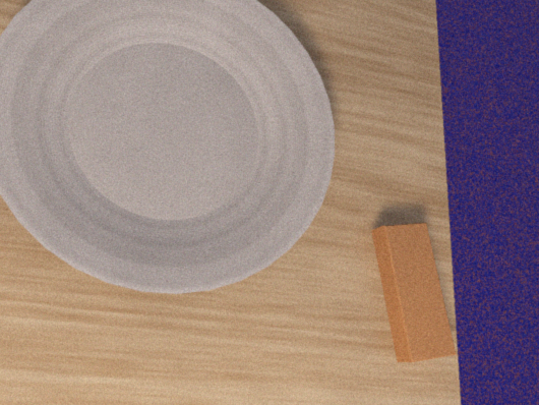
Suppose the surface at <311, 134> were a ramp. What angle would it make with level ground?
about 30 degrees
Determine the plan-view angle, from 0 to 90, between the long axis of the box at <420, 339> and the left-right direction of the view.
about 81 degrees
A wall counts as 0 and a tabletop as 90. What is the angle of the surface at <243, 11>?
about 60 degrees
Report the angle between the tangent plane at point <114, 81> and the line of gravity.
about 90 degrees
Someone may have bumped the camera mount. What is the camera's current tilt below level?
about 65 degrees
